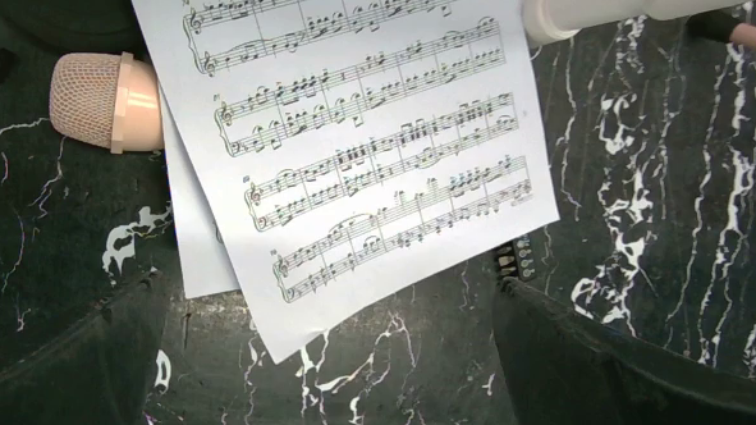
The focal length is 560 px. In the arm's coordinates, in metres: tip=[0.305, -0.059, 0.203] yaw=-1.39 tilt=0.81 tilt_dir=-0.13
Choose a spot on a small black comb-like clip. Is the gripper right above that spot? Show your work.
Small black comb-like clip: at (516, 256)
Going straight down, the gripper lands at: (247, 225)
Error right in the image ≈ 0.188 m
Error up in the image ≈ -0.033 m
Image right, in the arm's axes = (cos(yaw), sin(yaw)) = (cos(-1.39), sin(-1.39)) = (0.180, -0.984)
Image up, in the arm's axes = (-sin(yaw), cos(yaw)) = (0.984, 0.180)
Move = error right × image right + error up × image up = 0.188 × (0.180, -0.984) + (-0.033) × (0.984, 0.180) = (0.001, -0.191) m
New position = tip + move = (0.305, -0.059) + (0.001, -0.191) = (0.306, -0.250) m
Length of the move = √(0.001² + (-0.191)²) = 0.191 m
Lined up (within 0.02 m)? 0.191 ≥ 0.02, so no
